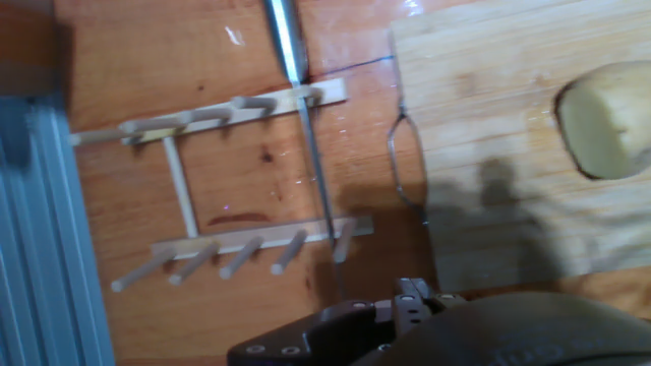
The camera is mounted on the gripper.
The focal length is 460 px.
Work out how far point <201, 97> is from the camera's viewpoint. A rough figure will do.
430 mm

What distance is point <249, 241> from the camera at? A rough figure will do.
428 mm

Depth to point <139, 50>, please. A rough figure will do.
430 mm

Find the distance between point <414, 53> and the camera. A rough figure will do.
387 mm

